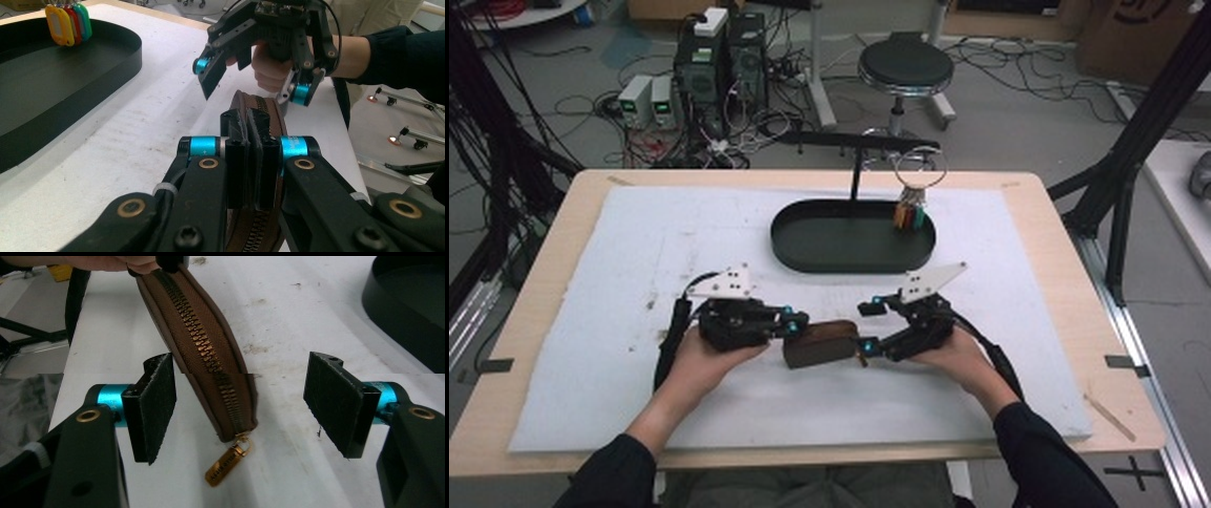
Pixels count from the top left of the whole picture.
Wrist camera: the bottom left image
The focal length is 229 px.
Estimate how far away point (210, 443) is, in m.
0.151
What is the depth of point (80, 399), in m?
0.193
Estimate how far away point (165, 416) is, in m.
0.095
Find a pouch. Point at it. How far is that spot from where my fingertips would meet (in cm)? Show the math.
Where the fingertips would meet: at (240, 395), depth ≈ 11.2 cm
Pouch: at (204, 355), depth ≈ 12.3 cm
Forward = object depth − fingertip depth = 12.3 − 11.2 = 1.1 cm
Right of the fingertips ≈ -1.9 cm
Down from the fingertips ≈ -2.1 cm
Total distance = √(forward² + right² + down²) = √(1.1² + (-1.9)² + (-2.1)²) = 3.0 cm
